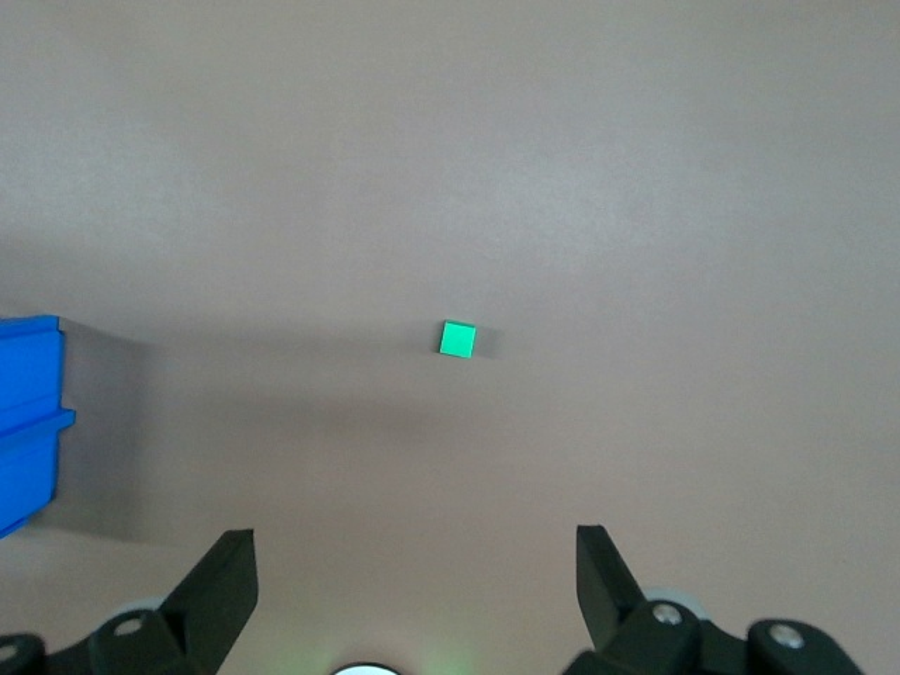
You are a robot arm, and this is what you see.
Sideways move to line up with the green cube located at (457, 341), please. Use a full sentence.
=> For the fingers to line up with the green cube located at (457, 341), the hand should shift 0.020 m to the right.
Please estimate how far the green cube located at (457, 341) lies ahead of the gripper tips along its pointing axis. Use a full sentence.
=> Depth-wise, along the approach, the green cube located at (457, 341) lies in front of the fingers by 0.449 m.
